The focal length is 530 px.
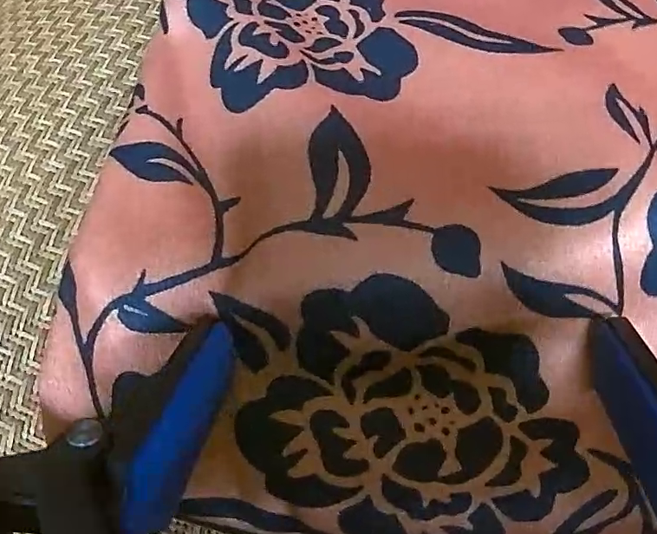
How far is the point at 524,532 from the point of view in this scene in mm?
112

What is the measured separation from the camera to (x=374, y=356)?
0.405 feet

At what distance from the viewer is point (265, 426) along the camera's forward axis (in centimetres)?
12.4

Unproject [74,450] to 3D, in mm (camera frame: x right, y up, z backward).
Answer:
(-42, -31, -78)

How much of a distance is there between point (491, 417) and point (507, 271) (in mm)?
35

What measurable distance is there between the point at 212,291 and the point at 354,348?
3.7cm

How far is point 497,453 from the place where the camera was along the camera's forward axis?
11.6cm

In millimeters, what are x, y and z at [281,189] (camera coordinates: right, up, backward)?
(-12, 19, -134)

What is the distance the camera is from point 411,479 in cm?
11.7

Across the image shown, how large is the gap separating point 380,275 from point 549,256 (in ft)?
0.13

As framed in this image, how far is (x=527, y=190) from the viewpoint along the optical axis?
124 mm

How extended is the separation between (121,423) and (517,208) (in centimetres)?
9.9

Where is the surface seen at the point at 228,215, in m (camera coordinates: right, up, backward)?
(-0.026, 0.012, -0.134)

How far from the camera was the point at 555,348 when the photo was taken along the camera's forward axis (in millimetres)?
117

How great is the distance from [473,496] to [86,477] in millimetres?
84

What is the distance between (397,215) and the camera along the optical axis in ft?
0.42

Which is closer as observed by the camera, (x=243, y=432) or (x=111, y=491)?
(x=111, y=491)

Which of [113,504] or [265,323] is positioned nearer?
[113,504]

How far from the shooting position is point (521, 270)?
0.12 metres

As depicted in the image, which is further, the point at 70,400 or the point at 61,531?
the point at 70,400

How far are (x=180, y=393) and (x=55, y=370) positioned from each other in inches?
2.06
